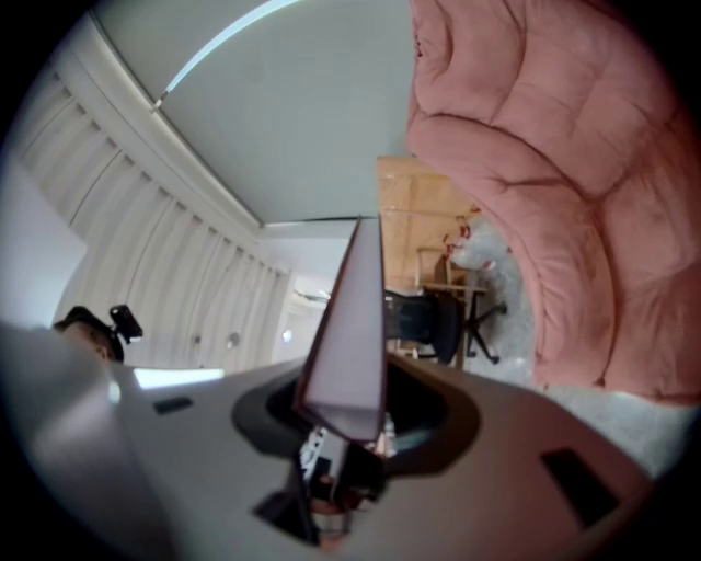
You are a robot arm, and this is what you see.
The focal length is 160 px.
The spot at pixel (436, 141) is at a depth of 1 foot.
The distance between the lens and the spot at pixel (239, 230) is 5 feet.
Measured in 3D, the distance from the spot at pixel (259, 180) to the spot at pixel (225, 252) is 4 feet.
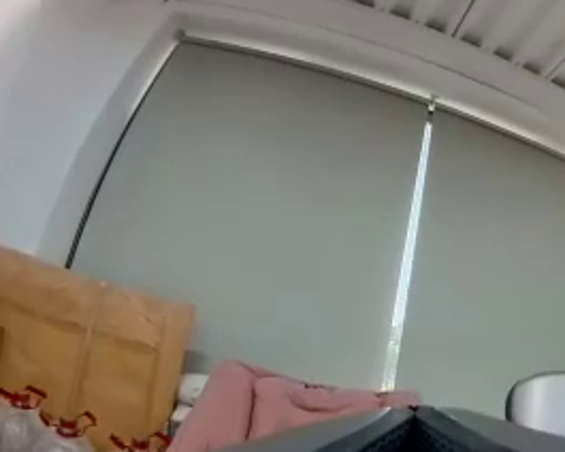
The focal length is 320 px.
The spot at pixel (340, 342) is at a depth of 5 feet.
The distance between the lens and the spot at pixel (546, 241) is 5 feet.
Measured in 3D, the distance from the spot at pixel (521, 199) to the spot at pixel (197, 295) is 6 feet.
